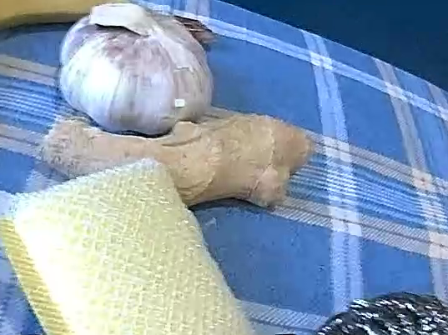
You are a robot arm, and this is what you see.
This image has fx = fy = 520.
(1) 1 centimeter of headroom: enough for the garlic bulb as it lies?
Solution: No.
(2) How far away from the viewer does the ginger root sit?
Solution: 16.4 centimeters.
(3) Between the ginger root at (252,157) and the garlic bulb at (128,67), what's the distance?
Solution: 5.0 centimeters.
